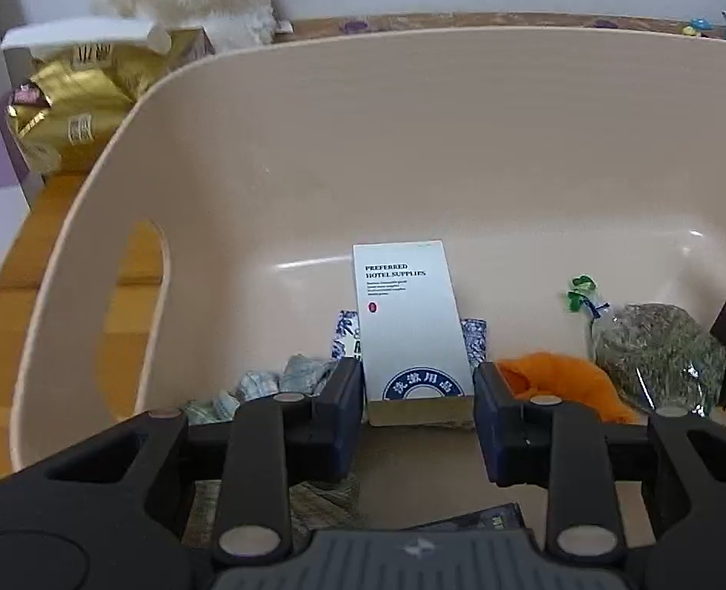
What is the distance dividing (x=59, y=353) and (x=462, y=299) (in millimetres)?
192

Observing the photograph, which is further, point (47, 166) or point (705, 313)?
point (47, 166)

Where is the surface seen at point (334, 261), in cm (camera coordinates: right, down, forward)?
(-1.5, -1.8, 30.0)

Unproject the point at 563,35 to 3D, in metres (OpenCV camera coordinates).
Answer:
(0.087, -0.114, 0.224)

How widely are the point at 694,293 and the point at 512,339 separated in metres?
0.106

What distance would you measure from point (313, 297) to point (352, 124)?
0.089 meters

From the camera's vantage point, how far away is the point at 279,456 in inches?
3.34

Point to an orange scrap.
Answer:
[561, 385]

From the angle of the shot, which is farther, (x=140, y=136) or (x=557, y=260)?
(x=557, y=260)

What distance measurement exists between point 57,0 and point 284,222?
441 mm

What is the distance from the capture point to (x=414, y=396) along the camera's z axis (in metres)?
0.151

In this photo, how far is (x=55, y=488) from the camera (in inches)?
2.73

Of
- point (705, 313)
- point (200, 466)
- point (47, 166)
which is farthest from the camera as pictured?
point (47, 166)

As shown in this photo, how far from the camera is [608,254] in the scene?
0.288 meters

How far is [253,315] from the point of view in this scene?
0.284 m

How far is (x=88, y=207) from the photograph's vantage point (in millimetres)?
169

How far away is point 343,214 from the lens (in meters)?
0.290

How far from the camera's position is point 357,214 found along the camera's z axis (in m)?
0.289
